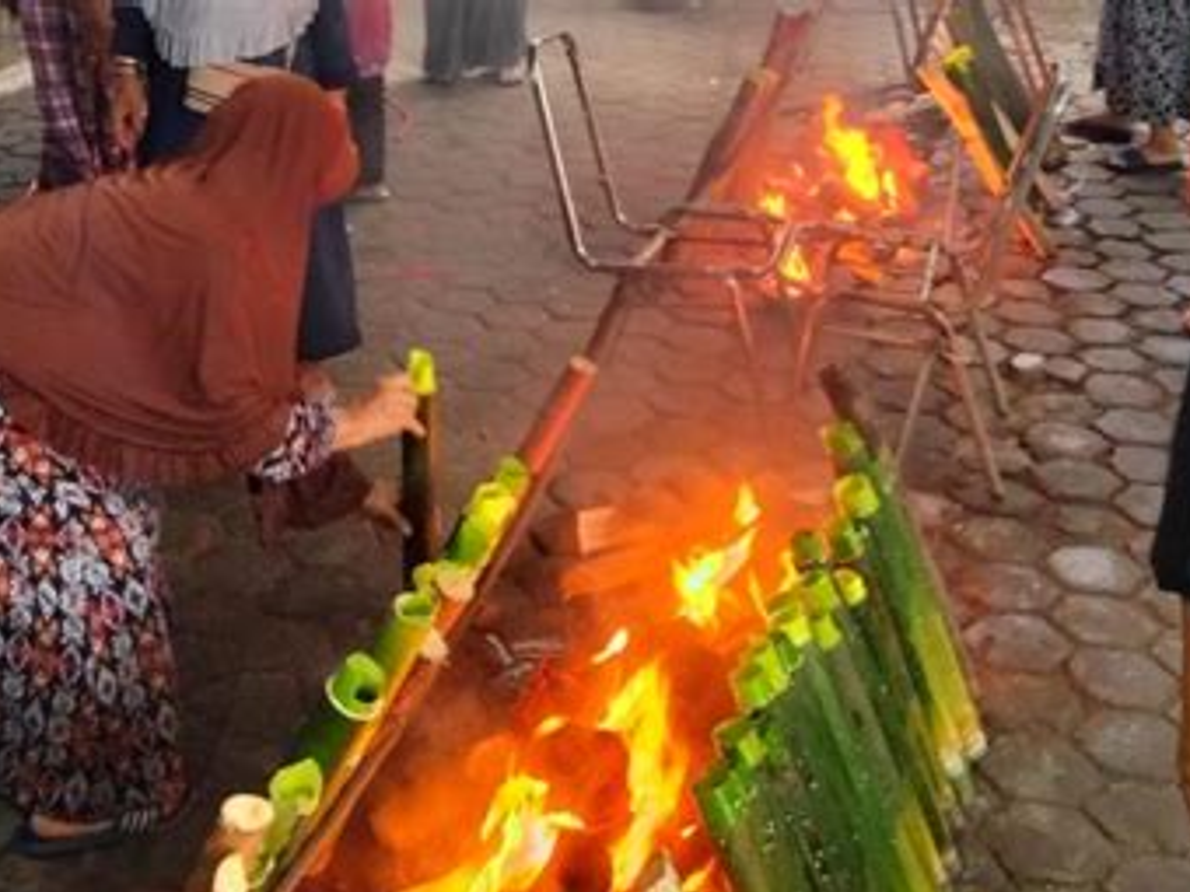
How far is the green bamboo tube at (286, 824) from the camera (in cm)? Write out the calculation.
Endpoints: (280, 767), (264, 886)
True span ≈ 19.7 cm
Span in pixels = √((280 - 264)² + (886 - 767)²) = 120 px
Focal length ≈ 1510 px
Depth = focal length × true span / span in pixels = 1510 × 19.7 / 120 = 247.9 cm
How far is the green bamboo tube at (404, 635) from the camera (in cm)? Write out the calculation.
Endpoints: (429, 593), (387, 691)
True span ≈ 20.5 cm
Span in pixels = √((429 - 387)² + (691 - 593)²) = 107 px
Depth = focal length × true span / span in pixels = 1510 × 20.5 / 107 = 289.3 cm
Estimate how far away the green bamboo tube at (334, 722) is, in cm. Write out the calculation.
Endpoints: (375, 657), (314, 761)
True span ≈ 21.9 cm
Span in pixels = √((375 - 314)² + (761 - 657)²) = 121 px
Depth = focal length × true span / span in pixels = 1510 × 21.9 / 121 = 273.3 cm
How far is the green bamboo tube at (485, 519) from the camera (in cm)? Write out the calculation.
Endpoints: (501, 484), (460, 564)
True span ≈ 19.8 cm
Span in pixels = √((501 - 460)² + (564 - 484)²) = 90 px
Depth = focal length × true span / span in pixels = 1510 × 19.8 / 90 = 332.2 cm
